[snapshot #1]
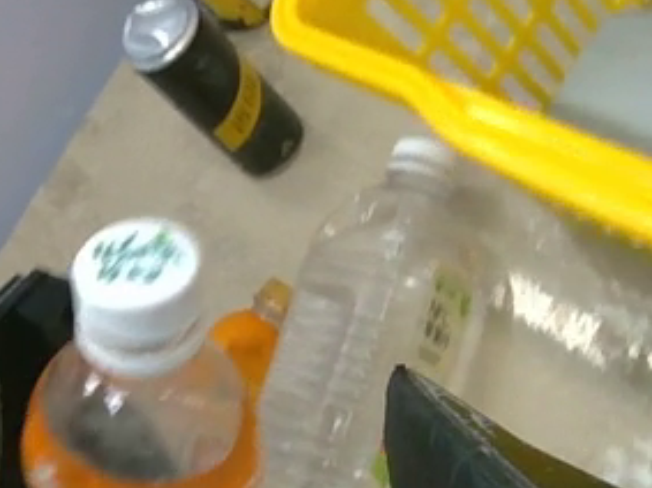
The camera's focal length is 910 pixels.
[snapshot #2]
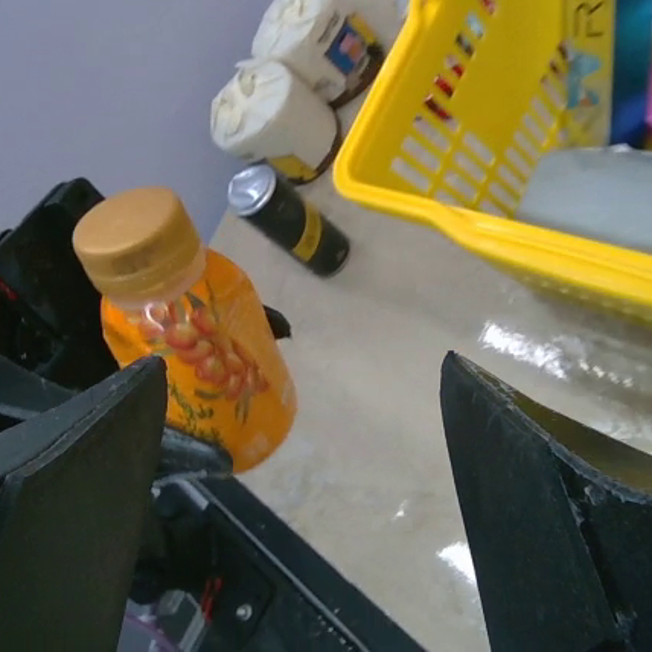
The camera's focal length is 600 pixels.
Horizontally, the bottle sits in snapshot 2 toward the left.
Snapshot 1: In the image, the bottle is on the left.
